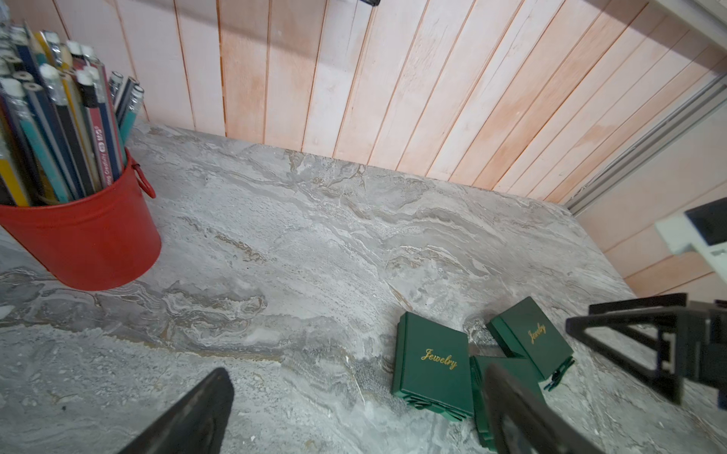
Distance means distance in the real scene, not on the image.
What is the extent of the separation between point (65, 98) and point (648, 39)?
30.07 inches

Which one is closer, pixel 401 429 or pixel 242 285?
pixel 401 429

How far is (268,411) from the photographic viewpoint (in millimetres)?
241

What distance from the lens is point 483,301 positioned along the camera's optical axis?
40.4 centimetres

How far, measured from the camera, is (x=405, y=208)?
0.476 m

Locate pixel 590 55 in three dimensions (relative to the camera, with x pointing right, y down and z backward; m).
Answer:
(0.406, -0.288, -0.441)

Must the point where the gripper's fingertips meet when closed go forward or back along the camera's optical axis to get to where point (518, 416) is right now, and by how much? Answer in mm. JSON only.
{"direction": "back", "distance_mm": 21}

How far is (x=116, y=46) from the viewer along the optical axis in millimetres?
352

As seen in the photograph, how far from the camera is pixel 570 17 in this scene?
400mm

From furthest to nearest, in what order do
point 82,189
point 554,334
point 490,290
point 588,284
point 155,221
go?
1. point 588,284
2. point 490,290
3. point 554,334
4. point 155,221
5. point 82,189

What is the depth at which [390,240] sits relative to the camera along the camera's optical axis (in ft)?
1.370

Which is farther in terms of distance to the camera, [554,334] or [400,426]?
[554,334]

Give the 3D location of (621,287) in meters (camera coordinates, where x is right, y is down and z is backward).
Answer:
(0.574, 0.111, -0.550)

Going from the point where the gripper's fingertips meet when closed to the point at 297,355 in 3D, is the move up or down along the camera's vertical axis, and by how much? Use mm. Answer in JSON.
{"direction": "down", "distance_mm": 74}

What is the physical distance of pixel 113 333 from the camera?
0.239m

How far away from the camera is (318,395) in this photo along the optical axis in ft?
0.855

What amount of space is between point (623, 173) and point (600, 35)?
0.345 meters

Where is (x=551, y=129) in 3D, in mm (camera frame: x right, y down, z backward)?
(412, -203, -538)

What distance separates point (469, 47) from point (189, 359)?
55.1 centimetres

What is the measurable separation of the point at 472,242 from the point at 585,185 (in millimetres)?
450

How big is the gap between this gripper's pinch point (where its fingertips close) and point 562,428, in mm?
61

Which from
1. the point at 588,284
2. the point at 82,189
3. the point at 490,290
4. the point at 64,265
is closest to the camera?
the point at 82,189

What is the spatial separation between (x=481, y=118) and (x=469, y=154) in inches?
2.91

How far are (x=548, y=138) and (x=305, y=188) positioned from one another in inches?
20.96

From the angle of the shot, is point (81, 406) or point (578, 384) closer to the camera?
point (81, 406)

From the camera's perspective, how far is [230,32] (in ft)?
1.177

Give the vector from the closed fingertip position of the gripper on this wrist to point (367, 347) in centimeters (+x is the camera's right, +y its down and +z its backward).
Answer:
(1.3, 7.8, -20.9)
